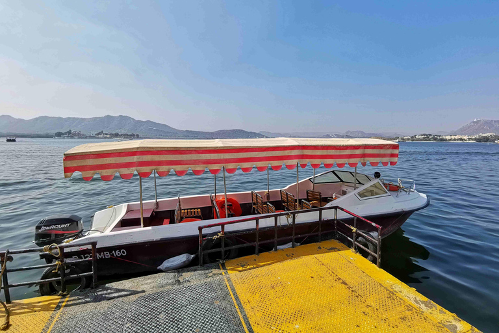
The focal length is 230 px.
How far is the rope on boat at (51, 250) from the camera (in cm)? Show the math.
Edges: (43, 250), (60, 250)
Real span ≈ 31.5 cm
Span in pixels = 60 - 43 = 17 px
Depth = focal length × real span / span in pixels = 230 × 31.5 / 17 = 426.2 cm
